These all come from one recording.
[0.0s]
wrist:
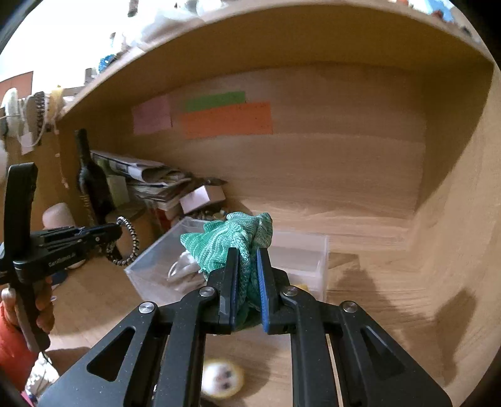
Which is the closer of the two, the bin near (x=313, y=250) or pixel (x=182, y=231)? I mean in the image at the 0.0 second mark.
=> the bin near (x=313, y=250)
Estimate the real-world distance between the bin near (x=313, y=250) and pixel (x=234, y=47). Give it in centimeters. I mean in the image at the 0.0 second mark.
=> around 30.6cm
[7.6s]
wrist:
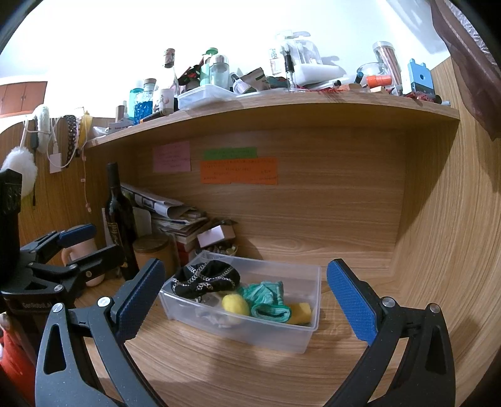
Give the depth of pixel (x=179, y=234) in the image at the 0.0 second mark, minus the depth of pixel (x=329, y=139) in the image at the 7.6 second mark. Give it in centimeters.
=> -5.1cm
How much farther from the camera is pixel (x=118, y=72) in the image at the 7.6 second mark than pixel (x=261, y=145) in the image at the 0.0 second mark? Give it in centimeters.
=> 18.0cm
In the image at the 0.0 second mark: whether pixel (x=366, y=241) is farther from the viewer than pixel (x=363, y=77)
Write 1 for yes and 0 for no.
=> 1
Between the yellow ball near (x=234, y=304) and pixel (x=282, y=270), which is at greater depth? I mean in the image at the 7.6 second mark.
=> pixel (x=282, y=270)
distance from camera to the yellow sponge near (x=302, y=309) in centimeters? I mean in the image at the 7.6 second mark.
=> around 28.6cm
